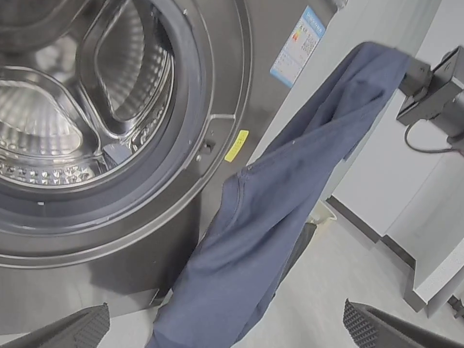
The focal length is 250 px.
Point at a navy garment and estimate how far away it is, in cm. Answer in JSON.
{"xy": [226, 286], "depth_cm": 32.7}
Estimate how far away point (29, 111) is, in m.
0.419
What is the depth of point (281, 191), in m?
0.260
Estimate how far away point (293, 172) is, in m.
0.249
